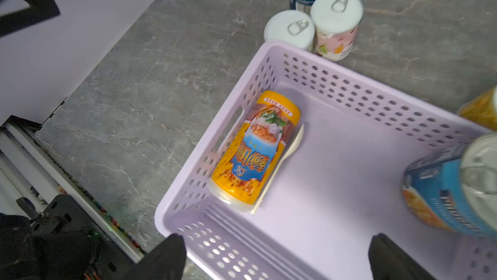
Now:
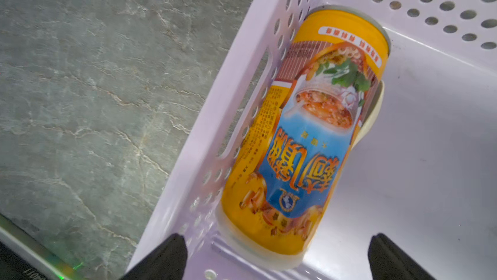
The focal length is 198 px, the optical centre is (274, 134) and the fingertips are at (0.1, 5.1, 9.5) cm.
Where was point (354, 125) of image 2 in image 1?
[277, 141]
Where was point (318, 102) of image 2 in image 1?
[258, 129]
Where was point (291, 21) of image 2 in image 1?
[255, 94]
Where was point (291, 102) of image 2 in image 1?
[249, 129]
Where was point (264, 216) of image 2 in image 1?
[229, 178]
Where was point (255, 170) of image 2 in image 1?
[230, 161]
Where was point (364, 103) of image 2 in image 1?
[283, 132]
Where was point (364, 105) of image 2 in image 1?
[284, 133]
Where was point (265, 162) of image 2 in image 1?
[234, 157]
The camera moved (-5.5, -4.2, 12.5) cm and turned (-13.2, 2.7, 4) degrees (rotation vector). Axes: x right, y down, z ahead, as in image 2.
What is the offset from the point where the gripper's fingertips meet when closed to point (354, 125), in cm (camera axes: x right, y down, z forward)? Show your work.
In image 1: (277, 141)
Lens distortion: small
With the camera's turn undone = (277, 141) rotated by (13.2, -2.7, -4) degrees = (266, 95)
Parallax in x = 266 - 354 = -88 px
Pixels from centre = 266 - 274 = -8 px
Depth = (focal length × move right - pixels from centre × move ahead) / parallax = (198 × (-5.5) - (-8) × 12.5) / (-88) = (-1089 - (-100)) / (-88) = -989 / (-88) = 11.2 cm
Right of the camera = (x - centre x) × depth / focal length = (354 - 274) × 11.2 / 198 = 4.5 cm
Down from the camera = (y - centre y) × depth / focal length = (125 - 134) × 11.2 / 198 = -0.5 cm
From the fingertips = (right, down, depth) - fingertips = (4.5, -0.5, 11.2) - (0.1, 5.1, 9.5) = (4.4, -5.6, 1.7) cm
Between the fingers? no
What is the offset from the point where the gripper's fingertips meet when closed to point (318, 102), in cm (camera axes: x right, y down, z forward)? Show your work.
In image 1: (258, 129)
Lens distortion: small
With the camera's turn undone = (258, 129) rotated by (13.2, -2.7, -4) degrees = (246, 84)
Parallax in x = 246 - 318 = -72 px
Pixels from centre = 246 - 274 = -28 px
Depth = (focal length × move right - pixels from centre × move ahead) / parallax = (198 × (-5.5) - (-28) × 12.5) / (-72) = (-1089 - (-350)) / (-72) = -739 / (-72) = 10.3 cm
Right of the camera = (x - centre x) × depth / focal length = (318 - 274) × 10.3 / 198 = 2.3 cm
Down from the camera = (y - centre y) × depth / focal length = (102 - 134) × 10.3 / 198 = -1.7 cm
From the fingertips = (right, down, depth) - fingertips = (2.3, -1.7, 10.3) - (0.1, 5.1, 9.5) = (2.2, -6.8, 0.8) cm
Between the fingers? no
